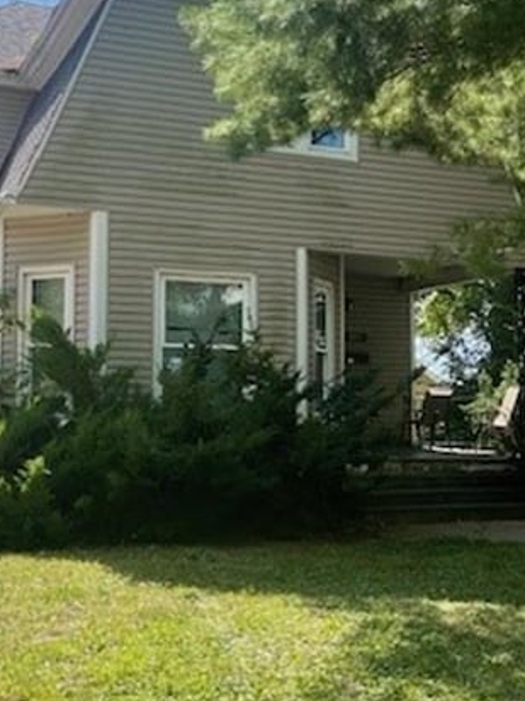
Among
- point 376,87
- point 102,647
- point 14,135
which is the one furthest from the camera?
point 14,135

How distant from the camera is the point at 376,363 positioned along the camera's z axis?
53.7 feet

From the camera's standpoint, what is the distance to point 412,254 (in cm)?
1359

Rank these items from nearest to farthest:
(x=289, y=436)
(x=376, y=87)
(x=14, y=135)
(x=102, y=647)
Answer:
(x=102, y=647) → (x=376, y=87) → (x=289, y=436) → (x=14, y=135)

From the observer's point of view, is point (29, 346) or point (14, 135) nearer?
point (29, 346)

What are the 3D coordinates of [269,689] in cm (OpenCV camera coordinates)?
(3, 152, 462)

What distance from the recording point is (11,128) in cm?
1605

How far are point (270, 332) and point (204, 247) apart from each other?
4.48 feet

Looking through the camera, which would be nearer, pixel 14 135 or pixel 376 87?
pixel 376 87

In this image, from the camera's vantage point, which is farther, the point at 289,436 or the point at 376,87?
the point at 289,436

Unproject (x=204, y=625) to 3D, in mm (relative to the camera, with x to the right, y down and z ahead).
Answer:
(-324, 1562, 5854)

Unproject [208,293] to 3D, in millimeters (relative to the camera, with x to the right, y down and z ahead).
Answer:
(-669, -713, 12637)

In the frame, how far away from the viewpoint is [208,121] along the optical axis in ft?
41.0

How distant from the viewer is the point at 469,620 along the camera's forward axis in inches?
239

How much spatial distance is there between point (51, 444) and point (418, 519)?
14.2 ft

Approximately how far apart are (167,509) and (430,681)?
5217mm

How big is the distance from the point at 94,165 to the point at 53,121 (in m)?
0.68

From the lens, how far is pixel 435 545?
937cm

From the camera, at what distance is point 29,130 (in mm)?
13954

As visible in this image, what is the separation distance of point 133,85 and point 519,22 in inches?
278

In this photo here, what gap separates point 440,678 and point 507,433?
8446 millimetres

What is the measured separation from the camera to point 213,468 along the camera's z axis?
947cm

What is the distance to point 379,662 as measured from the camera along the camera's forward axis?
502 cm
